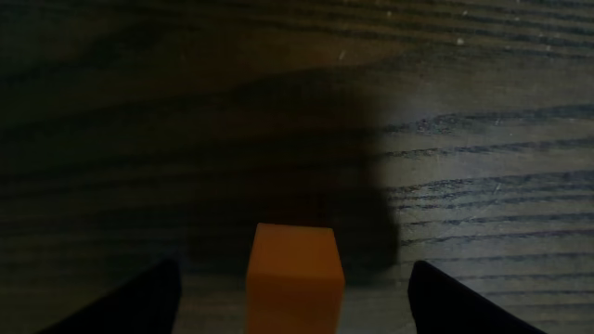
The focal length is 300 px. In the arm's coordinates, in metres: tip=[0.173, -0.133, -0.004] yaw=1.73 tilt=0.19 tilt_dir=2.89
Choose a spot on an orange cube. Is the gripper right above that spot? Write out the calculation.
Orange cube: pixel (294, 273)
Going straight down, the gripper lands at: (291, 279)
Error right in the picture: about 0.002 m
Error up in the picture: about 0.016 m
Picture right, in the arm's axes = (cos(yaw), sin(yaw)) = (cos(1.73), sin(1.73)) = (-0.159, 0.987)
Picture up, in the arm's axes = (-sin(yaw), cos(yaw)) = (-0.987, -0.159)
Move = error right * picture right + error up * picture up = 0.002 * (-0.159, 0.987) + 0.016 * (-0.987, -0.159) = (-0.016, -0.001) m
Target = tip + move = (0.173, -0.133) + (-0.016, -0.001) = (0.157, -0.134) m
Length of the move = sqrt((-0.016)^2 + (-0.001)^2) = 0.016 m
Lined up (within 0.02 m)? 0.016 < 0.02, so yes
